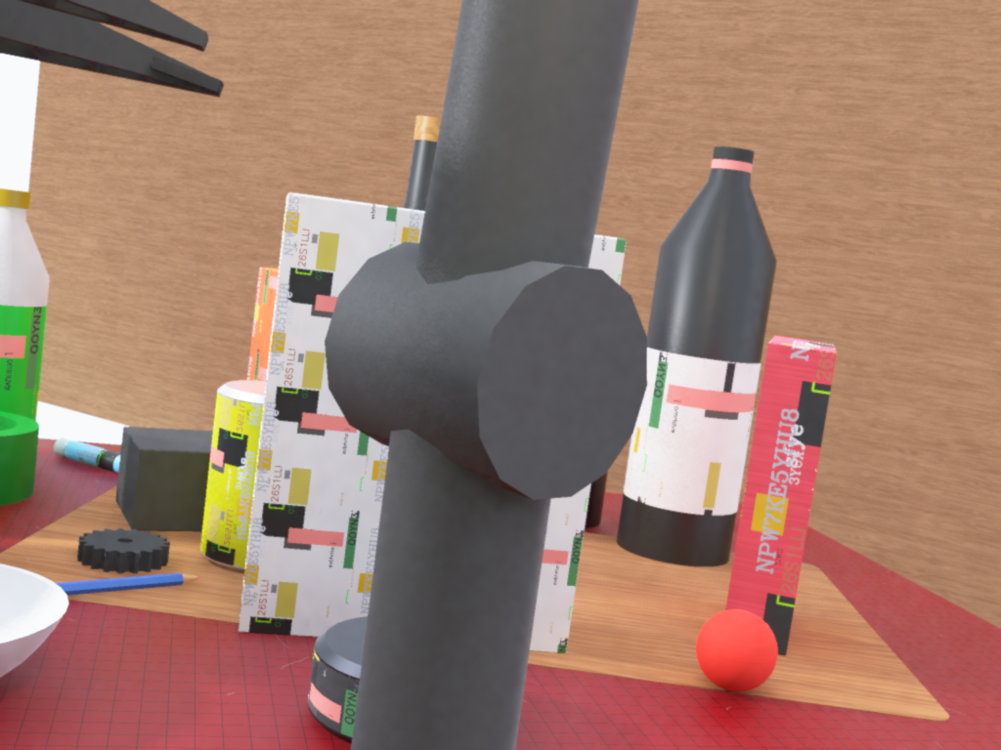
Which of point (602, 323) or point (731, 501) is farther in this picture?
point (731, 501)

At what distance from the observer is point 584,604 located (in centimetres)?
75.2

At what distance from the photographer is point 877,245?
3777 mm

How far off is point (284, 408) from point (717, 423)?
0.377m

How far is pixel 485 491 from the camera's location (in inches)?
13.54

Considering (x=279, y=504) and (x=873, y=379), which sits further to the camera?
(x=873, y=379)

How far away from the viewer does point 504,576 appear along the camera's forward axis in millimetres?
350

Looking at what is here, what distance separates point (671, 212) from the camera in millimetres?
4123

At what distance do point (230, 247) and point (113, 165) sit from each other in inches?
32.15

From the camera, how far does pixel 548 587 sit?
649 millimetres

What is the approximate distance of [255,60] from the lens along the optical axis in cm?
504.0

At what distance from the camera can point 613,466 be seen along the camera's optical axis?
4262 mm

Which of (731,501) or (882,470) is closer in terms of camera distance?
(731,501)

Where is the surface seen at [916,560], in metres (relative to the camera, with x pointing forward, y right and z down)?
(3.746, 1.311, 0.584)

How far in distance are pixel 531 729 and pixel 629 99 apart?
12.593 feet

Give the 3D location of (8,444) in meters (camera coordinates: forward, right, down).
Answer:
(0.797, -0.330, 0.047)

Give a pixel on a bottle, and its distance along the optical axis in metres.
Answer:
[700, 374], 0.868 metres

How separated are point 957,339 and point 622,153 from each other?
4.287 feet
